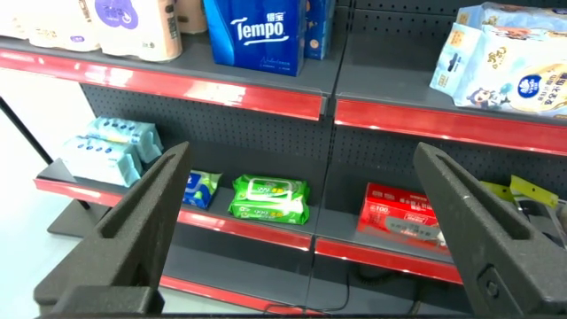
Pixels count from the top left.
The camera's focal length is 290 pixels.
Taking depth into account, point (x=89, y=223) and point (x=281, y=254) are eight hundred forty-six millimetres apart.
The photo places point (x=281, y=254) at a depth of one thousand thirty-seven millimetres.
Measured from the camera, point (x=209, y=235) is one thousand eighty millimetres away.
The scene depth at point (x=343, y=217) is seven hundred fifty-eight millimetres.
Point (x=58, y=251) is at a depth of one thousand one hundred seventy-seven millimetres.
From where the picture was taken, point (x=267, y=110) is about four hundred seventy-nine millimetres away.
